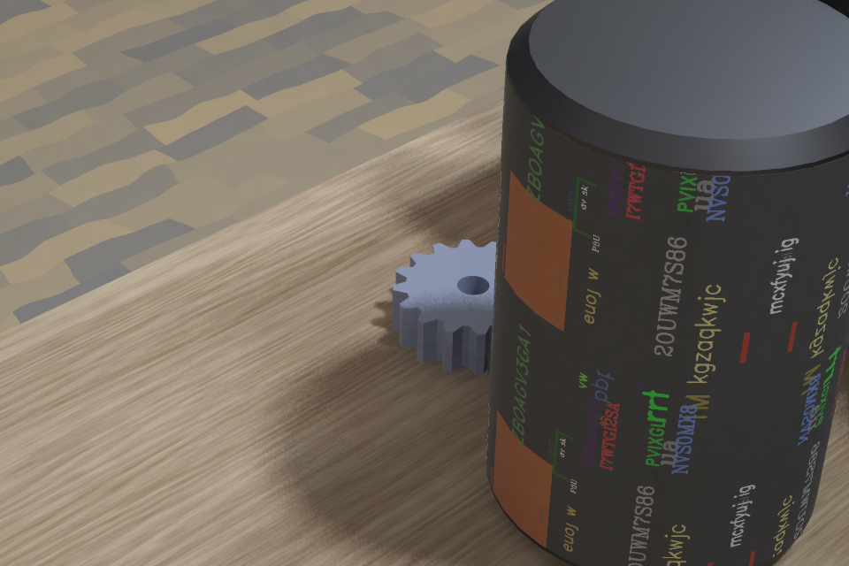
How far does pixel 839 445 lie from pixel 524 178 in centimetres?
12.4

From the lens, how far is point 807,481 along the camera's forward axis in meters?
0.359

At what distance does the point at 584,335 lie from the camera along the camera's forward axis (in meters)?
0.327

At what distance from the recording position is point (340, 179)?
19.26 inches

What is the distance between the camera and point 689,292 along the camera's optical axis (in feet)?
1.027

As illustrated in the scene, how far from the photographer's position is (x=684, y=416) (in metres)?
0.330

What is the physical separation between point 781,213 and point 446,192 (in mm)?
189

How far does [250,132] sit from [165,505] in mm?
1660

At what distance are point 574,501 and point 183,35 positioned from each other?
1.921 metres

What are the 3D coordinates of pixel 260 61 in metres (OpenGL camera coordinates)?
(-0.206, 0.278, -2.156)

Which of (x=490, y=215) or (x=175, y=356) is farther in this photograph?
(x=490, y=215)

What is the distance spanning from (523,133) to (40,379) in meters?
0.155

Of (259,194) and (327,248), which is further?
(259,194)

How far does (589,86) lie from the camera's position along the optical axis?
313 millimetres

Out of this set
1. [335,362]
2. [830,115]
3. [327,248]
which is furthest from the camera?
[327,248]

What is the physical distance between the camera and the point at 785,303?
318 millimetres

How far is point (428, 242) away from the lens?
0.464 metres

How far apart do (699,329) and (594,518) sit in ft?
0.178

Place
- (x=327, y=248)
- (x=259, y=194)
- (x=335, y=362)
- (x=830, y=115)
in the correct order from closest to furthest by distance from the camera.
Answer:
1. (x=830, y=115)
2. (x=335, y=362)
3. (x=327, y=248)
4. (x=259, y=194)

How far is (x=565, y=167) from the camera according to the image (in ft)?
1.020

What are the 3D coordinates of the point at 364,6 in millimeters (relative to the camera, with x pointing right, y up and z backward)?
(-79, 366, -2282)

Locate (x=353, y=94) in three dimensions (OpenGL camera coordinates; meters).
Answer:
(-0.087, 0.230, -2.094)
